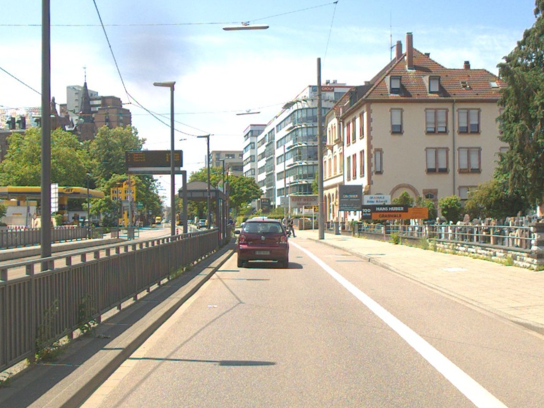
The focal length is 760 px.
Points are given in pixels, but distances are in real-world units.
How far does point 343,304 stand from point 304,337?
3661 millimetres

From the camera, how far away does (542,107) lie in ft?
87.5

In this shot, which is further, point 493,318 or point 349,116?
point 349,116

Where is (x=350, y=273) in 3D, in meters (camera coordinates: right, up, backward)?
(2.13, -1.81, -20.64)

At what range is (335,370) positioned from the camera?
7367 mm

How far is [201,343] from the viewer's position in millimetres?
8932

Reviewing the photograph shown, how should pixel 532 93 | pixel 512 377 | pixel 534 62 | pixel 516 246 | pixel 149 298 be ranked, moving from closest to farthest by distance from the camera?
pixel 512 377 → pixel 149 298 → pixel 516 246 → pixel 532 93 → pixel 534 62

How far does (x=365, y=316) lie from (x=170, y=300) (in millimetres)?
3308

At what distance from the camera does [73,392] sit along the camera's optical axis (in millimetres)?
5978

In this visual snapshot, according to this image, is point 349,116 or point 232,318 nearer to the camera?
point 232,318

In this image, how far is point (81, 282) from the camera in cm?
924

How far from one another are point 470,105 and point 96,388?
65.1m

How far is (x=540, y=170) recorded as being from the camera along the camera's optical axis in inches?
1137

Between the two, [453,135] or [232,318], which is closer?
[232,318]

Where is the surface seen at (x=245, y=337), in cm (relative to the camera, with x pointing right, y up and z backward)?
(-33, -158, -940)

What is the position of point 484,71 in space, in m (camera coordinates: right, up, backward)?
(19.88, 11.82, -70.93)

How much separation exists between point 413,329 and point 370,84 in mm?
71065

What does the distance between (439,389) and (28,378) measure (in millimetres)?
3543

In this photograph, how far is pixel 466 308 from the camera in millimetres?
12634

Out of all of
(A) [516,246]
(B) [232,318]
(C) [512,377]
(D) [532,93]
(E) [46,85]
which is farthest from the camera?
(D) [532,93]

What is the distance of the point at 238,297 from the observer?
1409 centimetres

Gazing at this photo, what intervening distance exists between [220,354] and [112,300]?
334cm

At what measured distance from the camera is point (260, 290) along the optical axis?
617 inches
